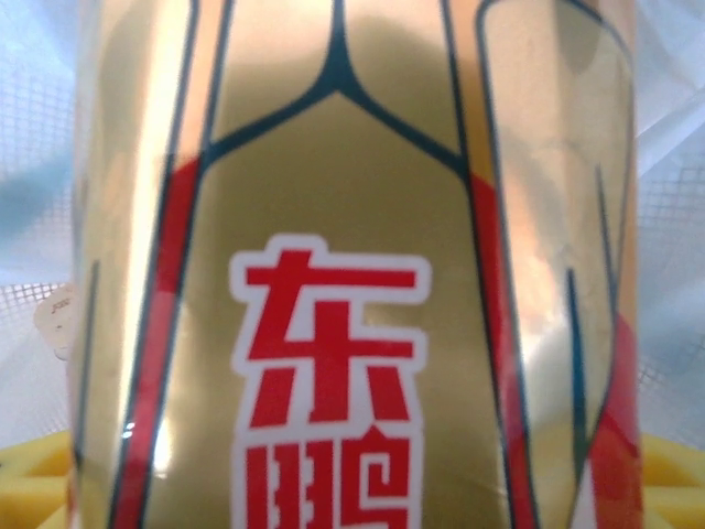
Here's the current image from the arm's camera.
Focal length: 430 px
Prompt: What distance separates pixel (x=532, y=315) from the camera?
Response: 6.2 cm

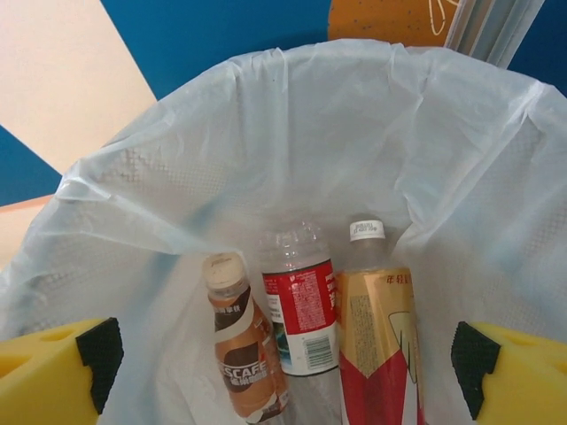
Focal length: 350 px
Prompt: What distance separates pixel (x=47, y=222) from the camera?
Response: 15.7 cm

